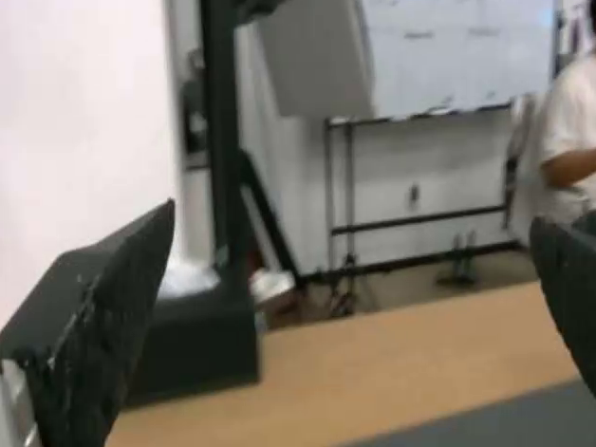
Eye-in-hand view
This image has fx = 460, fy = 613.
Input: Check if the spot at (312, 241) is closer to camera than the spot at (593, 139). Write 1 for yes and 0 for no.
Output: 0
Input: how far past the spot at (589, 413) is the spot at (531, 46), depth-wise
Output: 8.3 ft
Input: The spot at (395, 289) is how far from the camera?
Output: 10.2 ft
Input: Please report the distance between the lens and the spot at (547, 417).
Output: 1.8 ft
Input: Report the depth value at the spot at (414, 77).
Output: 9.6 ft
